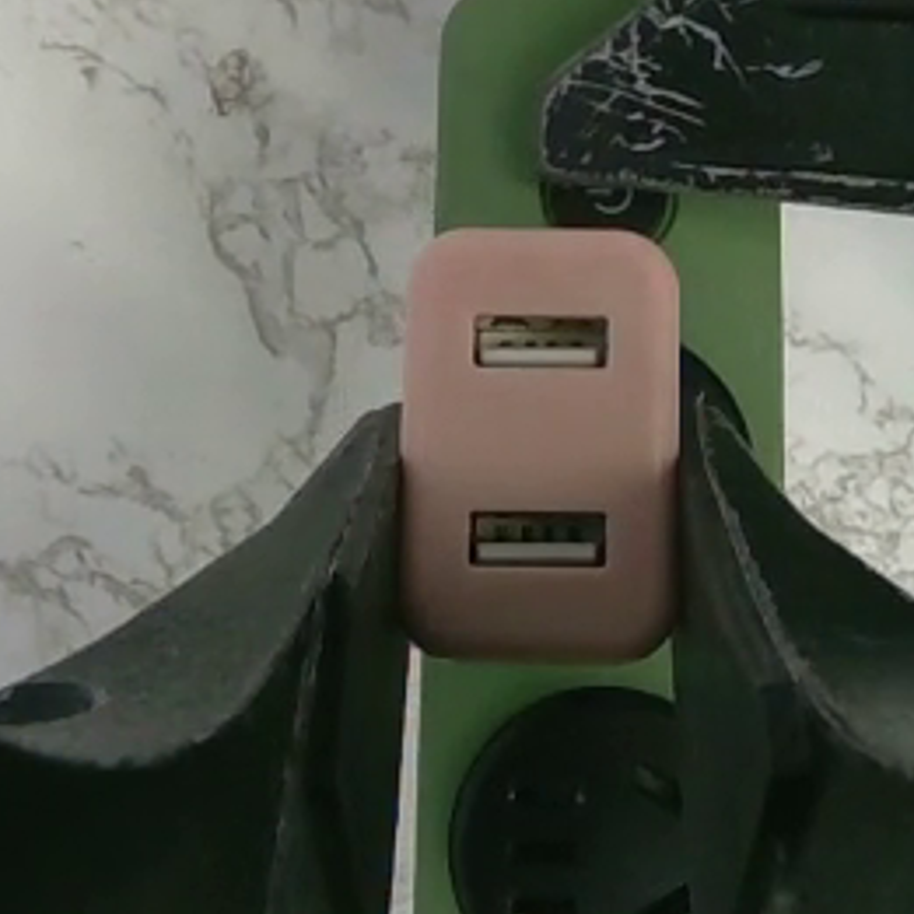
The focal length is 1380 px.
Prompt: With y measured upward from the image's bottom edge, which of the pink USB plug or the round socket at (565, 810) comes first when sorting by y descending?
Response: The pink USB plug.

Prompt: With image rows numbered from the top starting at zero, is the row number of the round socket smaller than that of the pink USB plug?
Response: No.

